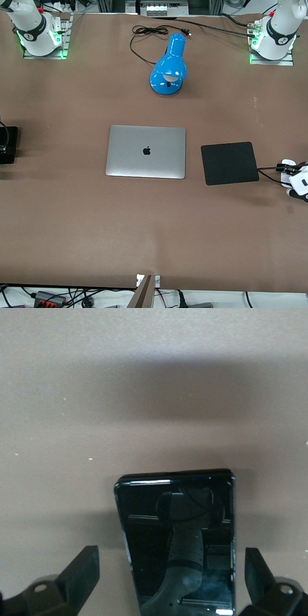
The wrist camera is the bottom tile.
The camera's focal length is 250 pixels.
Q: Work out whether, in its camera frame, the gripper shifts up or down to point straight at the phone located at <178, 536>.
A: Up
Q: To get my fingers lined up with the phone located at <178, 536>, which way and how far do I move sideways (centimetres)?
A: Right: 0.3 centimeters
